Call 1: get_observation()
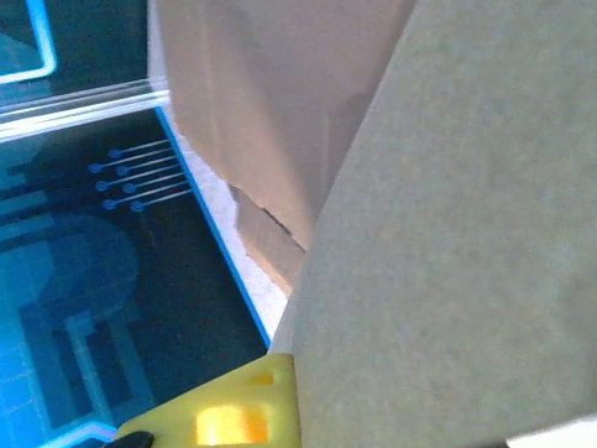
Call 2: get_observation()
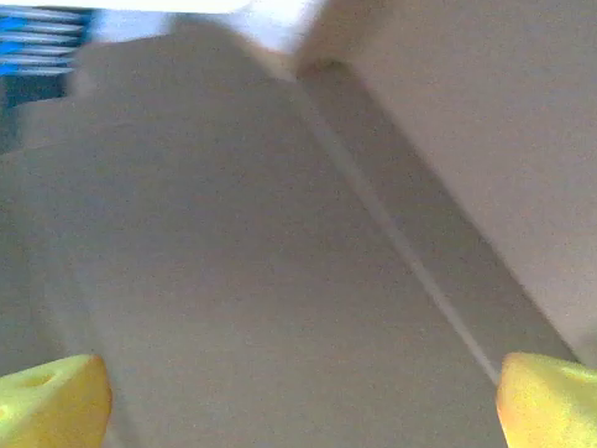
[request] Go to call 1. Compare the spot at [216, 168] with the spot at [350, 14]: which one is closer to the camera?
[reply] Checking the spot at [216, 168] against the spot at [350, 14], the one with less depth is the spot at [350, 14].
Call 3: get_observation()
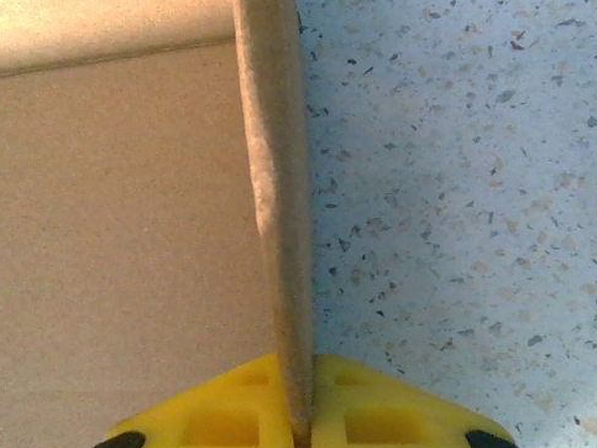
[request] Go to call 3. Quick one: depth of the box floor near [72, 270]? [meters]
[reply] The box floor near [72, 270] sits 0.130 meters from the camera.
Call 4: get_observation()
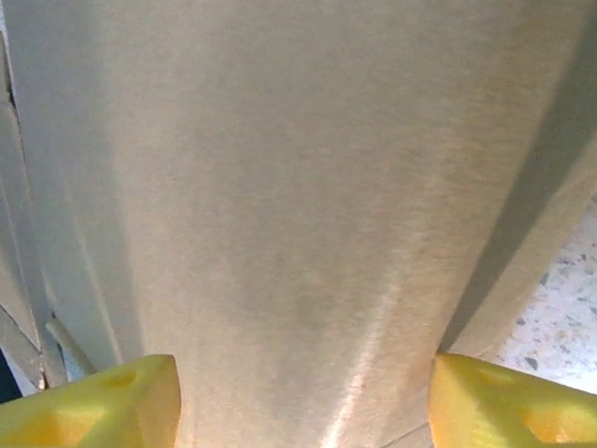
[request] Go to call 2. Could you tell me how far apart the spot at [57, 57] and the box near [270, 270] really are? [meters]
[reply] A string stretched from the spot at [57, 57] to the box near [270, 270] would measure 0.550 meters.
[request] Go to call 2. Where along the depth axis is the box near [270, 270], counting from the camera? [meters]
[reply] The camera sees the box near [270, 270] at a depth of 0.236 meters.
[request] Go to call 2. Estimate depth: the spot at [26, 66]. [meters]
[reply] The picture puts the spot at [26, 66] at a depth of 0.613 meters.
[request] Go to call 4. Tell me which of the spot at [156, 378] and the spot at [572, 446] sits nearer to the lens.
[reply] Comparing how far the spot at [156, 378] and the spot at [572, 446] are from the camera, the nearer is the spot at [572, 446].
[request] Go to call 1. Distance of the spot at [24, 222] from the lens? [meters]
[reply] The distance between the lens and the spot at [24, 222] is 0.731 meters.
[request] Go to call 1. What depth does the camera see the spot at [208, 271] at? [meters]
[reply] Relative to the camera, the spot at [208, 271] sits at a depth of 0.772 meters.
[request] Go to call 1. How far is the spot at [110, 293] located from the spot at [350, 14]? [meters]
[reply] Taking depth into account, the spot at [110, 293] and the spot at [350, 14] are 0.568 meters apart.
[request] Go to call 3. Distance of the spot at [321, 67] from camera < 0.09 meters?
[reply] No.
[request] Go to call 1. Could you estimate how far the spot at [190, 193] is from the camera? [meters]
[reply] The range from the camera to the spot at [190, 193] is 0.826 meters.
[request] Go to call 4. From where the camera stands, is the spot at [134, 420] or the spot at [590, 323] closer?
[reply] The nearer to the camera, of the spot at [134, 420] and the spot at [590, 323], is the spot at [134, 420].
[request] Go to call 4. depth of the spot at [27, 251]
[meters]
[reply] The estimated depth of the spot at [27, 251] from the camera is 0.415 meters.
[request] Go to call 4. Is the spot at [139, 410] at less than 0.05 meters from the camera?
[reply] No.
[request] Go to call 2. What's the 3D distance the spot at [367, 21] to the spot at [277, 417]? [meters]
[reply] A string stretched from the spot at [367, 21] to the spot at [277, 417] would measure 0.238 meters.
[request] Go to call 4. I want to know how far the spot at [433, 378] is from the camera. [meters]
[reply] The depth of the spot at [433, 378] is 0.092 meters.
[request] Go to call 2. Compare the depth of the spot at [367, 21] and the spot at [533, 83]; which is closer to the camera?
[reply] Of the spot at [533, 83] and the spot at [367, 21], the one nearer the lens is the spot at [533, 83].
